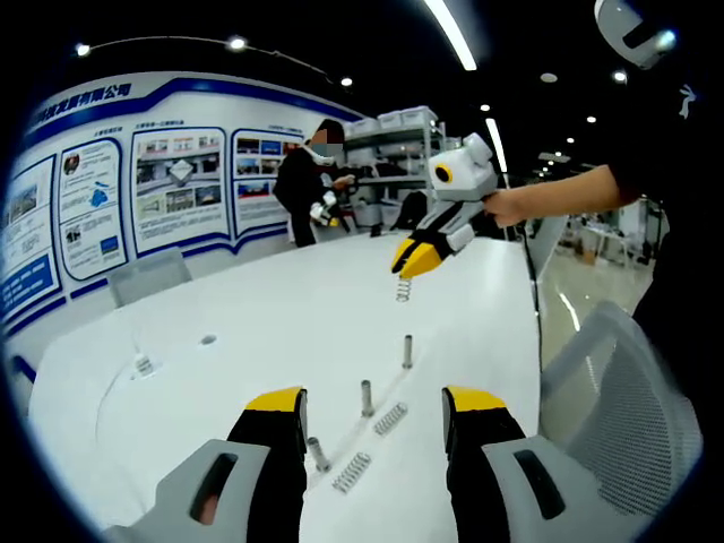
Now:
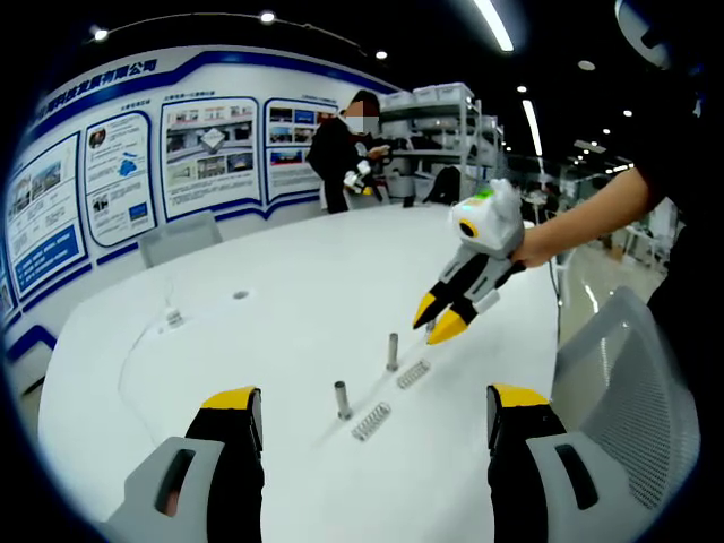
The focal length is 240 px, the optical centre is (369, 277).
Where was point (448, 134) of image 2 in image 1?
[413, 158]
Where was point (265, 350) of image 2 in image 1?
[235, 400]
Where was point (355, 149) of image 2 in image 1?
[321, 180]
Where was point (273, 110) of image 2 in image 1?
[240, 141]
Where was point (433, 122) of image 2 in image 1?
[398, 148]
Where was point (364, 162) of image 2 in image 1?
[330, 193]
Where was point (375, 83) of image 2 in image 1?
[339, 111]
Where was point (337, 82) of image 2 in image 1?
[303, 110]
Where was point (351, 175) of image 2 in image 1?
[317, 207]
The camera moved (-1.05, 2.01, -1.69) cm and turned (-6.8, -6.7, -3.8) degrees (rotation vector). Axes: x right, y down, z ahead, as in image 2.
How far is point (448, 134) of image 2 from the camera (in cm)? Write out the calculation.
Match in image 1: (413, 158)
Lens distortion: too large to triangulate
Depth ≈ 199.5 cm
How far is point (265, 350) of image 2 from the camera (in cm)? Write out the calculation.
Match in image 1: (235, 400)
Lens distortion: too large to triangulate
Depth ≈ 33.9 cm
